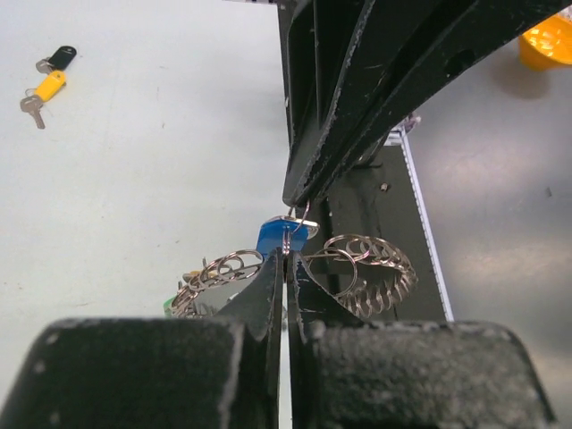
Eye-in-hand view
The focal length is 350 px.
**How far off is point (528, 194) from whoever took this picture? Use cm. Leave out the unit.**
48.4

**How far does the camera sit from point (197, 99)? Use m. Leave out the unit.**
0.478

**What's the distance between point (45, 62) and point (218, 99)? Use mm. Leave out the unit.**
236

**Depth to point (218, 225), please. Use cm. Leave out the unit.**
40.4

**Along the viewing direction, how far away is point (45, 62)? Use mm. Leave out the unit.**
465

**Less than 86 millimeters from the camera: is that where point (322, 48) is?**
no

